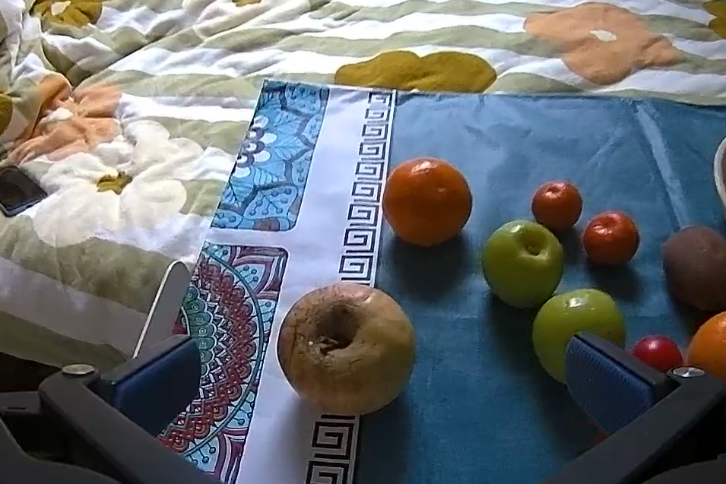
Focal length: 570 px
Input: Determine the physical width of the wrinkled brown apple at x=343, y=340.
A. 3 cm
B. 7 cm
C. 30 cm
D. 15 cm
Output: B. 7 cm
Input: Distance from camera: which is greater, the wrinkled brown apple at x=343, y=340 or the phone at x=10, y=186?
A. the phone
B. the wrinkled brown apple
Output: A. the phone
